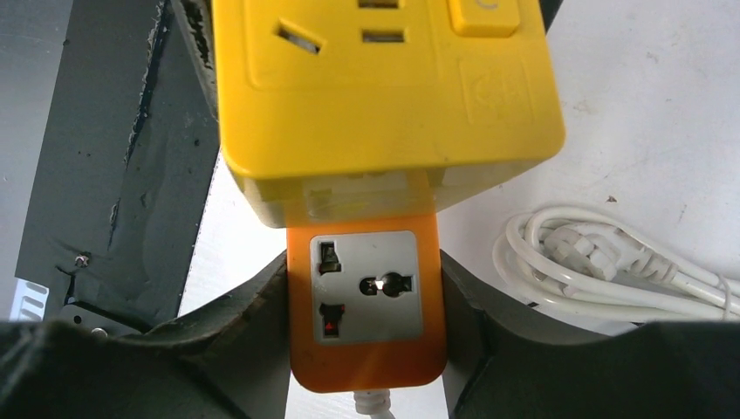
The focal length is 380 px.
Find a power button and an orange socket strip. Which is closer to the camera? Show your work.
Power button: at (484, 17), depth ~ 7.3 cm
Orange socket strip: at (392, 364), depth ~ 11.6 cm
Compare the depths: 7.3 < 11.6
Closer to the camera: power button
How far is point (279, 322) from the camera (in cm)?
11.0
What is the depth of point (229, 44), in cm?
6.8
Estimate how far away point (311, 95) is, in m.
0.067
